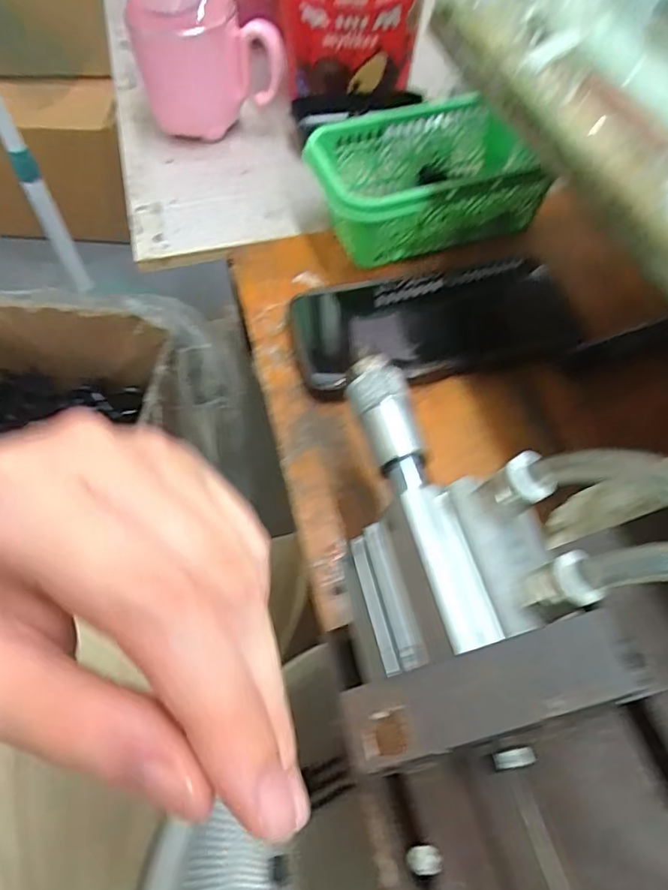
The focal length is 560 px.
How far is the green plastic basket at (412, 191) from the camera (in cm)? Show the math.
Opposite edges: (334, 233), (551, 177)
Actual span ~ 15.1 cm
Span in pixels = sqrt((551 - 334)**2 + (233 - 177)**2) = 224 px
Distance = focal length * actual span / span in pixels = 560 * 15.1 / 224 = 37.8 cm
